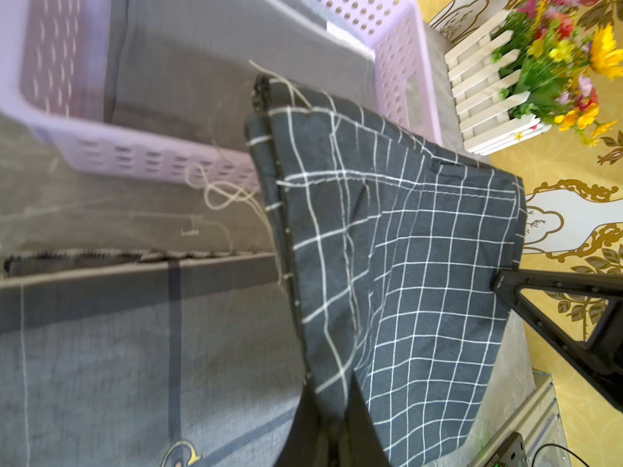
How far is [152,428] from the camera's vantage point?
0.577ft

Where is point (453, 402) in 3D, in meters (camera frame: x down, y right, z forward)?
(0.123, 0.111, 0.198)

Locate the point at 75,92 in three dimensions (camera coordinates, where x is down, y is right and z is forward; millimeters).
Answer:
(-89, -158, 184)

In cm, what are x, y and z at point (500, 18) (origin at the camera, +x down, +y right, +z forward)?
(-36.2, 34.0, 43.8)

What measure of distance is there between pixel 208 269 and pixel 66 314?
0.266ft

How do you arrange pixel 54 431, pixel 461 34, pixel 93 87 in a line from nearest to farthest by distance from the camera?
pixel 54 431 < pixel 93 87 < pixel 461 34

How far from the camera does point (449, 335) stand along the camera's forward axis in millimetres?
188

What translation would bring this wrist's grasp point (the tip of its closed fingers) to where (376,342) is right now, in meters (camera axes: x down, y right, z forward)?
(0.012, 0.033, 0.056)

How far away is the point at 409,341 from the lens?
173mm

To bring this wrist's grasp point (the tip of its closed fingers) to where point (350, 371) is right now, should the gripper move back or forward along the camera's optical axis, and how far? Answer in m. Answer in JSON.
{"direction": "back", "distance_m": 0.023}

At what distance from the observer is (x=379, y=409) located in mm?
159

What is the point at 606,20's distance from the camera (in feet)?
1.494

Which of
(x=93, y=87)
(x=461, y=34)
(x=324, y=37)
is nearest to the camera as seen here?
(x=93, y=87)

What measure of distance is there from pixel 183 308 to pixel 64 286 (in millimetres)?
66

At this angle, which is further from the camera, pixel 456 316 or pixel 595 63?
pixel 595 63

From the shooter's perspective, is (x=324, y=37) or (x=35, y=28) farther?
(x=324, y=37)

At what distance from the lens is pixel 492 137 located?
464mm

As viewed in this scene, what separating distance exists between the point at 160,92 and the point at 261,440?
0.894 feet

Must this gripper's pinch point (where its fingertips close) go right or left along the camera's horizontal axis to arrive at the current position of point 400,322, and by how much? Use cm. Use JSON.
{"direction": "right", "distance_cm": 5.1}

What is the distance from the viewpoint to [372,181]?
0.113 metres

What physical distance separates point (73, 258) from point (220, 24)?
22.1 cm

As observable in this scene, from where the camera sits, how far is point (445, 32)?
0.580m

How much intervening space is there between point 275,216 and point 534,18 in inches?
23.41

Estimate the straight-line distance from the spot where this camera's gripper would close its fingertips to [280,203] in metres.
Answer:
0.062

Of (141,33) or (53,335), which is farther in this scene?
(141,33)

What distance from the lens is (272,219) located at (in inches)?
2.89

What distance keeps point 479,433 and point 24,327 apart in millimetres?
520
